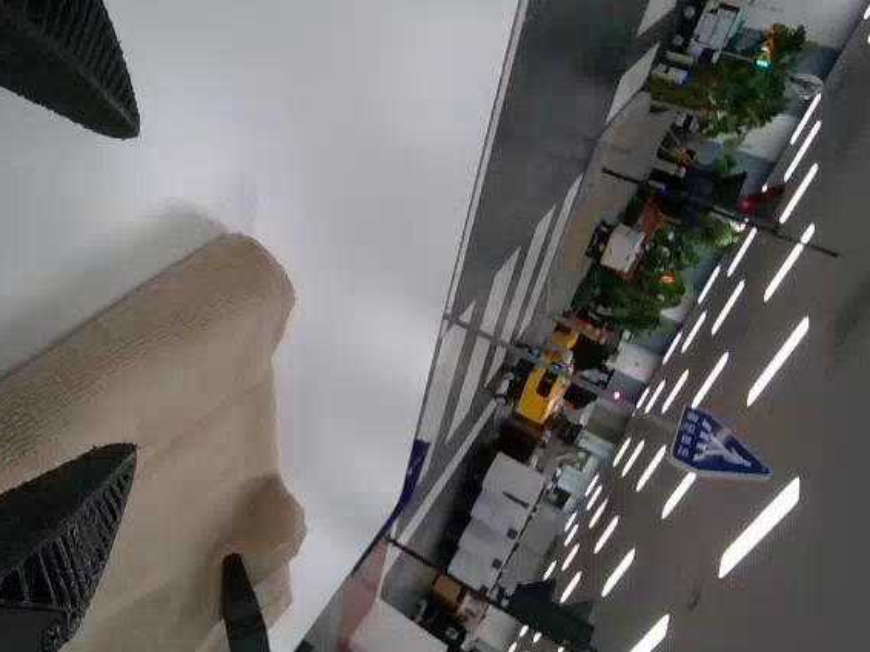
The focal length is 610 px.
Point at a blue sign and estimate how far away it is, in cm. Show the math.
Location: (709, 449)
Endpoints: (675, 435), (764, 464)
Span in the image = sqrt((764 - 675)^2 + (464 - 435)^2) = 94 px
Physical span: about 51.2 cm
Distance from the camera = focal length * physical span / span in the image = 610 * 51.2 / 94 = 332.3 cm
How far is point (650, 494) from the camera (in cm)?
765.5
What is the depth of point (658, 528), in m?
6.931
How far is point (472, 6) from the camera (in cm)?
47.7
